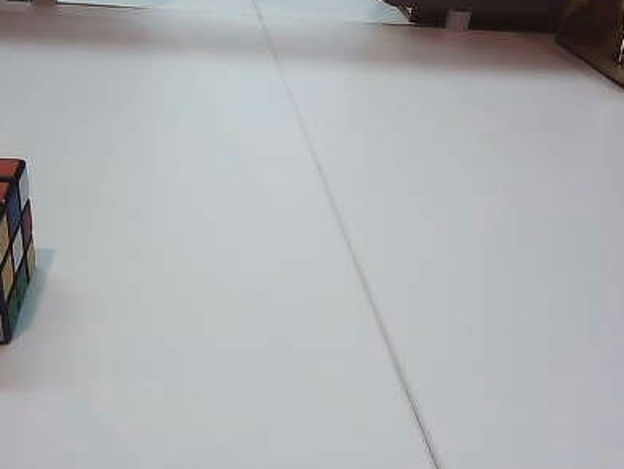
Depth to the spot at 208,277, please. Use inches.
14.0
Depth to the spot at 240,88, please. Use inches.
21.9
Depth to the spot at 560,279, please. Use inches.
15.6
